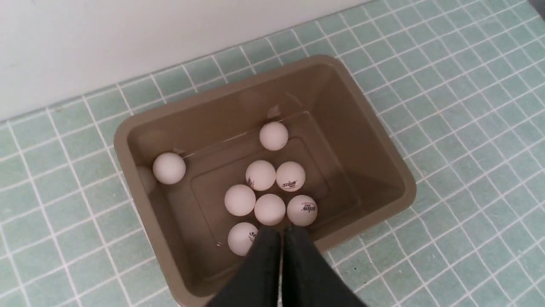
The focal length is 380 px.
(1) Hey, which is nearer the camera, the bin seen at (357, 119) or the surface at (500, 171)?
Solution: The bin seen at (357, 119)
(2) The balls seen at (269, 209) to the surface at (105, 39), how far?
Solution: 28.4 centimetres
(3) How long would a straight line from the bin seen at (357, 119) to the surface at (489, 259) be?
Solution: 28.0 centimetres
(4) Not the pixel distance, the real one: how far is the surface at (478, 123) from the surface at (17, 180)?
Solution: 68.8 centimetres
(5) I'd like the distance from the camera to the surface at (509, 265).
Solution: 55.2 centimetres
